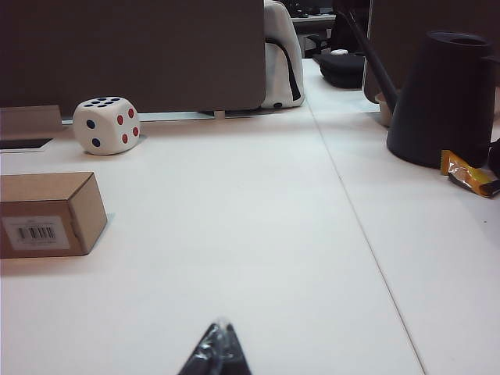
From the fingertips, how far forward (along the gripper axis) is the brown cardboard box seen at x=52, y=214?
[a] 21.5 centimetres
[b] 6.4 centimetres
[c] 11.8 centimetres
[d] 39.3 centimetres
a
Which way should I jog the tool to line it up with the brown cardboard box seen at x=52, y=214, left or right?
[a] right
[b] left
b
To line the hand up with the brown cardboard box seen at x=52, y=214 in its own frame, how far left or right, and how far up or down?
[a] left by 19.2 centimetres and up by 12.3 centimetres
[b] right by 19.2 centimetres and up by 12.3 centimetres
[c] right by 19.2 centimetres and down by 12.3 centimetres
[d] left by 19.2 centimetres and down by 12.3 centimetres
d
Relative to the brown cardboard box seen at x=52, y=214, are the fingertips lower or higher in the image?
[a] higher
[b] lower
b
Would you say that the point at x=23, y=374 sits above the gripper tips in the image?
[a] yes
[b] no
b
